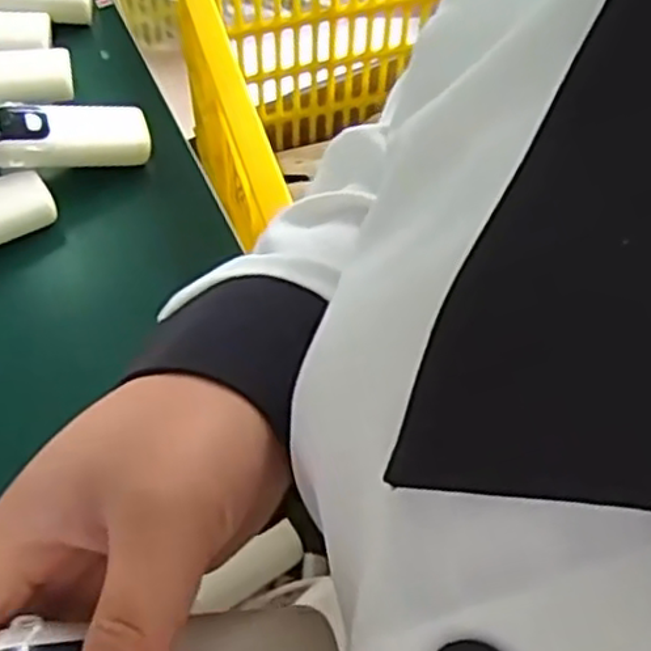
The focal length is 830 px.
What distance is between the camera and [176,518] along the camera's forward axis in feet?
0.667

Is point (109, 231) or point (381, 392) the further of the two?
point (109, 231)

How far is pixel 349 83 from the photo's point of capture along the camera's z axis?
35.13 inches

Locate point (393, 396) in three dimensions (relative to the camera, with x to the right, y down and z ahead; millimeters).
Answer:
(14, 15, 180)

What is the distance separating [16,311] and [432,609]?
43.3 centimetres

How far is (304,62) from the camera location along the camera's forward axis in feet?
2.754

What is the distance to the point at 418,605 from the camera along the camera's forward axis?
0.177 m

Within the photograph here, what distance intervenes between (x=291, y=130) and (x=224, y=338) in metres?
0.718

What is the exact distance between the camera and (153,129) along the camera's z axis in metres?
0.564

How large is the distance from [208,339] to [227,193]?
48.4cm

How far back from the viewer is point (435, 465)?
17.2 centimetres

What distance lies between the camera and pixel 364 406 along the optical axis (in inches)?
7.37

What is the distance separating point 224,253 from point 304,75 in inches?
13.73

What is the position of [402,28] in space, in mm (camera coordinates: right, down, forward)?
(78, -304, 838)

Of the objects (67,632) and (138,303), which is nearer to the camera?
(67,632)

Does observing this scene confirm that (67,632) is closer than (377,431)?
No

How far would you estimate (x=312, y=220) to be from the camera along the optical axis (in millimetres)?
295

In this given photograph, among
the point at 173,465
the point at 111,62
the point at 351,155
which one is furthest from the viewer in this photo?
the point at 111,62

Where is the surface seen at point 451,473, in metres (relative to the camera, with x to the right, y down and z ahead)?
(0.025, 0.029, 0.170)

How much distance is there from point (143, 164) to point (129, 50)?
13.7 centimetres

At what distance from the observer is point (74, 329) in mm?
551

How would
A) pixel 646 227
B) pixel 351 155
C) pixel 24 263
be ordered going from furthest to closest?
pixel 24 263
pixel 351 155
pixel 646 227

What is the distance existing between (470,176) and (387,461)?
0.066 metres
